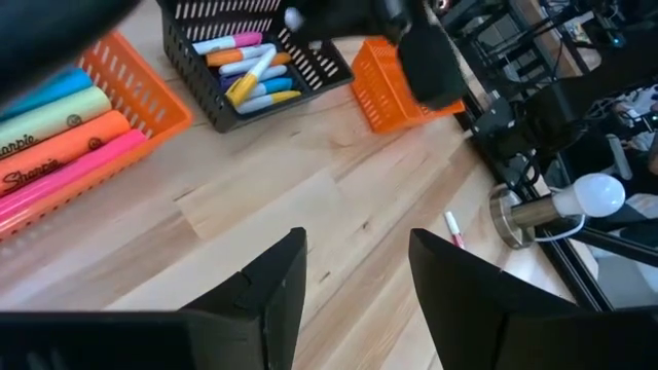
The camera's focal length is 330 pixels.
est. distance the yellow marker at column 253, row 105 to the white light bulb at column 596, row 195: 44 centimeters
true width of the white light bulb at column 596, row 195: 5 centimeters
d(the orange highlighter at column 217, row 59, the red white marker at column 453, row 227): 34 centimeters
